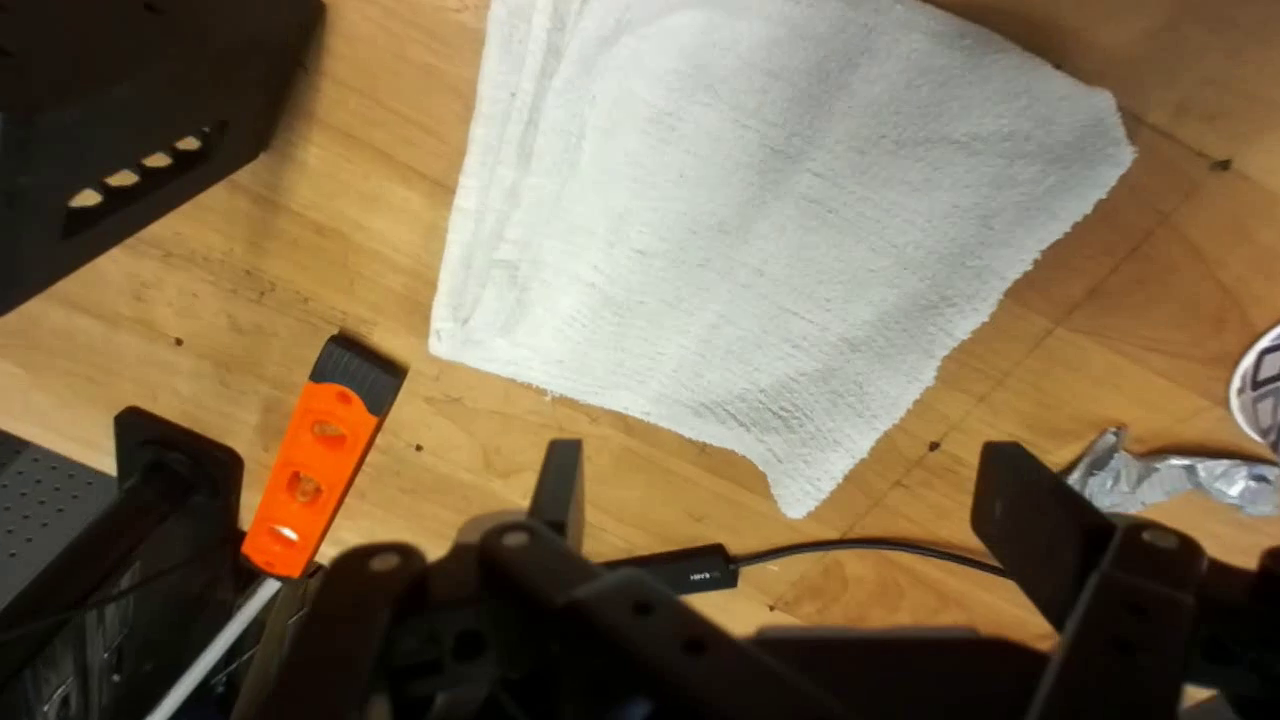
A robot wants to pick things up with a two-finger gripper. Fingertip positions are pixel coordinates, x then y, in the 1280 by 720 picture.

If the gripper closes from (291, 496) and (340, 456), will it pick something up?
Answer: No

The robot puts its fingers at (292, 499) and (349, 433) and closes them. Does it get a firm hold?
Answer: No

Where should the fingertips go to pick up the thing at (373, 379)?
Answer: [[266, 441], [367, 496]]

